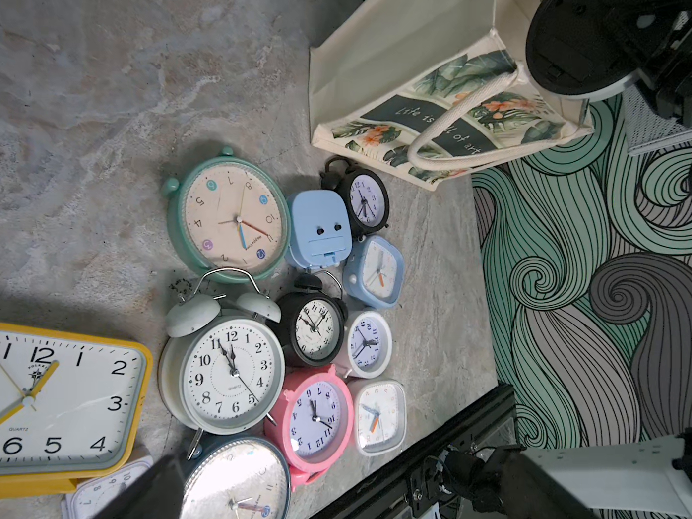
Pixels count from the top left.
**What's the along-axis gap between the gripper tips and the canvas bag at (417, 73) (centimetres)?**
32.7 centimetres

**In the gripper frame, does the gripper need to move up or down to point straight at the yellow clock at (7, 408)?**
Down

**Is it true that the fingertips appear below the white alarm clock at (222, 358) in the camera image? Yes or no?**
Yes

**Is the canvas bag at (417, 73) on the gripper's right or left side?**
Right

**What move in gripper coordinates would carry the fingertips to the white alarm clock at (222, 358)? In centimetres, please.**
11.5 centimetres to the left, then 12.2 centimetres down, then 18.8 centimetres forward

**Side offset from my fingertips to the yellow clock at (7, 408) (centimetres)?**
23.6 centimetres to the left

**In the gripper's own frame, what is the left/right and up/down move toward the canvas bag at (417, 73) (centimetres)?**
7.5 centimetres to the right, then 10.6 centimetres up

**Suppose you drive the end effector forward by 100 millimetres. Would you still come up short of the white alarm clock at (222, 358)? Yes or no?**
Yes

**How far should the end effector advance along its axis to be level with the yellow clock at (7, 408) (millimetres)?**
107 millimetres

